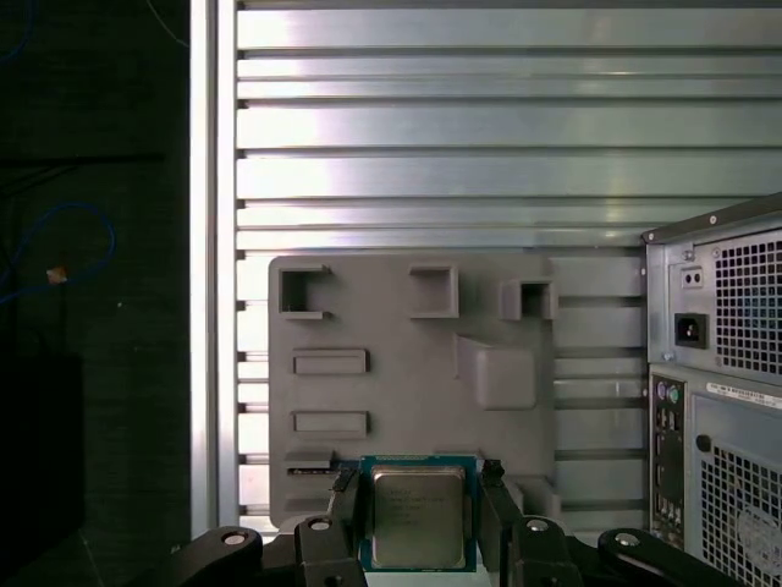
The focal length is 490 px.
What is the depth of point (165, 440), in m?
1.217
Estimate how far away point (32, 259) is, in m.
1.232
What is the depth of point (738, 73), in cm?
38.0
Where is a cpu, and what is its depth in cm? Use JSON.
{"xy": [418, 517], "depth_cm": 15.2}
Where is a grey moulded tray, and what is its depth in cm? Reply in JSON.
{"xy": [391, 323], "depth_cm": 37.2}
